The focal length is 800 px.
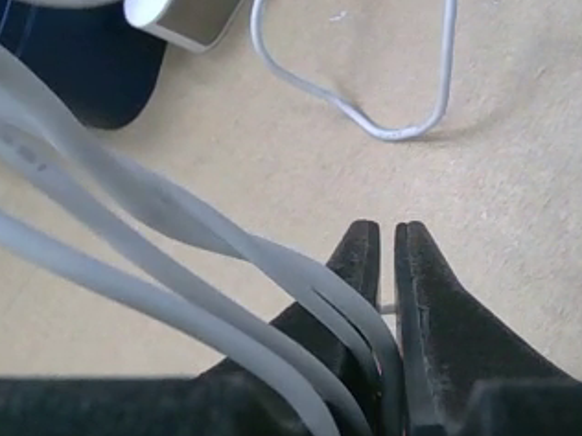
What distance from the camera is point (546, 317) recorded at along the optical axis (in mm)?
188

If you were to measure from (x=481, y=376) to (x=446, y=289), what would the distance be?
0.094 feet

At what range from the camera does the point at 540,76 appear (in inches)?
7.86

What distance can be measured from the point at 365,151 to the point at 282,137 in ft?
0.11

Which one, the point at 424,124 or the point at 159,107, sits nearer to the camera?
the point at 424,124

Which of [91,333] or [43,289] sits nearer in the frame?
[91,333]

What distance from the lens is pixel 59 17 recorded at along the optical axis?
277mm

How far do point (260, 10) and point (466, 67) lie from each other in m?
0.09

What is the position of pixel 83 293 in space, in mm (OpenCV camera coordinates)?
(-76, 27, 314)

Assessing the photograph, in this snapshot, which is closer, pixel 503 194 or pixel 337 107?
pixel 503 194

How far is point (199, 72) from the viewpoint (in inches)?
11.53

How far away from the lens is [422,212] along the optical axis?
21.7cm

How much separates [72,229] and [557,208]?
20.2 cm

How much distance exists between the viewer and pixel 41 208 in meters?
0.35

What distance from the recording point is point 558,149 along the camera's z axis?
0.633 ft

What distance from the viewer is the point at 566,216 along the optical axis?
0.19m

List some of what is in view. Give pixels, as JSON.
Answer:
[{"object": "white cable", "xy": [448, 15]}]

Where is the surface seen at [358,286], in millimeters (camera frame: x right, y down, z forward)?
(9, 9, 109)
